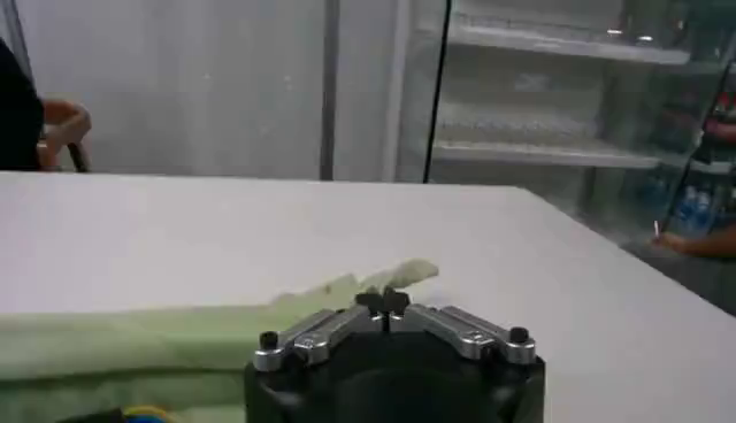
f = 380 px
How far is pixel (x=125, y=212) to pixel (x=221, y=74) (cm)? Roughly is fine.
It comes to 144cm.
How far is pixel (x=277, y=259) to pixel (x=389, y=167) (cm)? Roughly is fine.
It comes to 152cm.
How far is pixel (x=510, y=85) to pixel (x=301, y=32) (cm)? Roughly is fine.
It comes to 94cm.
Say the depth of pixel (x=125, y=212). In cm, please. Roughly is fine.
Somewhere near 47cm.
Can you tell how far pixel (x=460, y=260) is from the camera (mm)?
Pixel (x=460, y=260) sits about 420mm away.
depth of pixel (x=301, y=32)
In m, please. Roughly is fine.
That's 1.69m.
